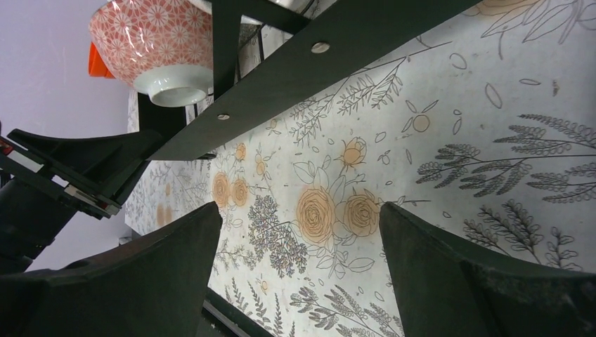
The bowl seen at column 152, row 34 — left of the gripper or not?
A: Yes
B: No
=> A: Yes
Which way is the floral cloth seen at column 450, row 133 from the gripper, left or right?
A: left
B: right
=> B: right
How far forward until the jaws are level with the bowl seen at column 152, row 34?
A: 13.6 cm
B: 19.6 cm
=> A: 13.6 cm
